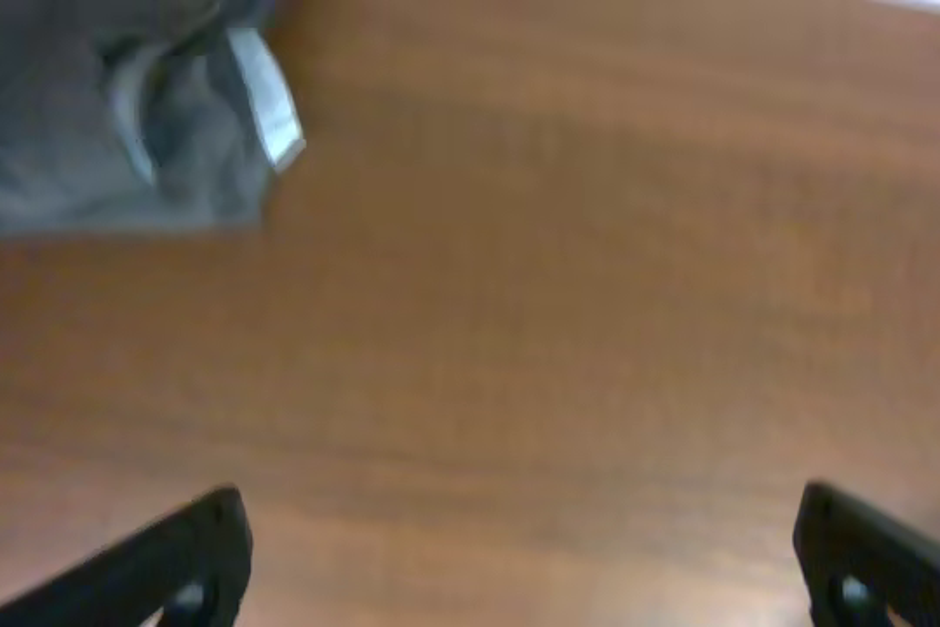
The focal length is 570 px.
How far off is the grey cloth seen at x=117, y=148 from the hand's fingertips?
About 33.7 cm.
